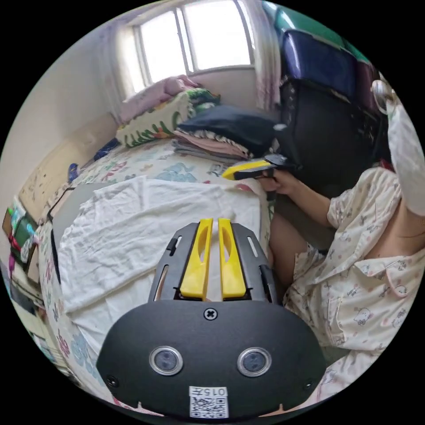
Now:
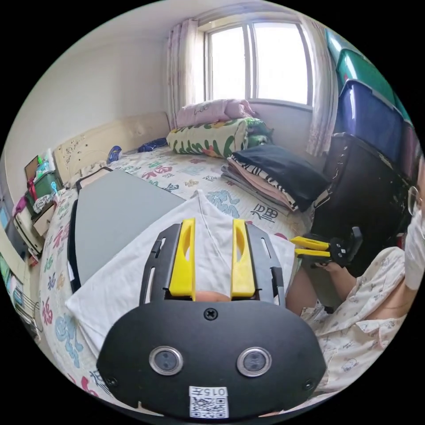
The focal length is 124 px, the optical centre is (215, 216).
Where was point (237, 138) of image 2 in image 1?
[181, 112]
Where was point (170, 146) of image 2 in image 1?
[122, 143]
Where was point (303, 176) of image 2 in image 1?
[252, 124]
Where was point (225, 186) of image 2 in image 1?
[179, 158]
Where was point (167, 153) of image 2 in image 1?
[121, 151]
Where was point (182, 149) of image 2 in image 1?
[134, 141]
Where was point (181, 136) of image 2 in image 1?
[129, 129]
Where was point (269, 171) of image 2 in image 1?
[216, 129]
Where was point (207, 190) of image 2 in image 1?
[162, 168]
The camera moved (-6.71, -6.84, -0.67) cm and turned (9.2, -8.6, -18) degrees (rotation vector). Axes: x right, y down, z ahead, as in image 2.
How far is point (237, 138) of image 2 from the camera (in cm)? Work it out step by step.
In image 1: (181, 112)
Lens distortion: too large to triangulate
Estimated depth ≈ 84.9 cm
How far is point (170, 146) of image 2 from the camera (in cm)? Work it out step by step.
In image 1: (122, 143)
Lens distortion: too large to triangulate
Estimated depth ≈ 138.7 cm
